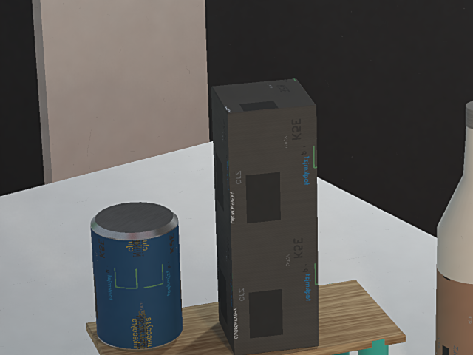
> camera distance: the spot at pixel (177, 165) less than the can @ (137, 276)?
Nope
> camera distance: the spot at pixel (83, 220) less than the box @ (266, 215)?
Nope
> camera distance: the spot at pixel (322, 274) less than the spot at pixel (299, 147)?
Nope
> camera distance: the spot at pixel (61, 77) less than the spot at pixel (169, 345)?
Nope
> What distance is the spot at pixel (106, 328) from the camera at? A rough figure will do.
1.6 metres
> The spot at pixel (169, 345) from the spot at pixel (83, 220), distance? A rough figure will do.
0.6 metres
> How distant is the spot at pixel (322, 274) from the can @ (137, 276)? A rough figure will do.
0.5 metres
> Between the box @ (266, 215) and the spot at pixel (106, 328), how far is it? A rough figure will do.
0.2 metres
